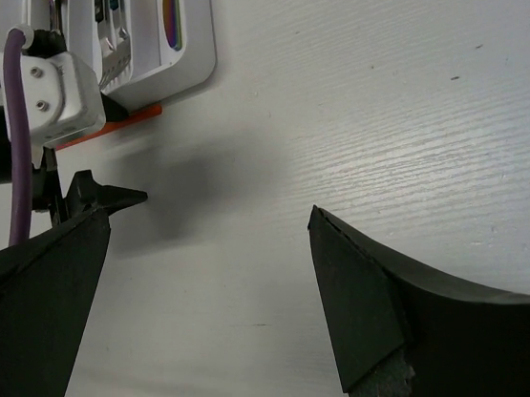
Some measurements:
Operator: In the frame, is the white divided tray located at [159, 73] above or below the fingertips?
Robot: In the frame, the white divided tray located at [159, 73] is above the fingertips.
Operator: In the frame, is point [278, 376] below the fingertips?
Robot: Yes.
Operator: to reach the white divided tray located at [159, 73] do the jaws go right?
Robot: no
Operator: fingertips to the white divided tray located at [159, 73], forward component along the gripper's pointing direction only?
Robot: 17.6 centimeters in the pointing direction.
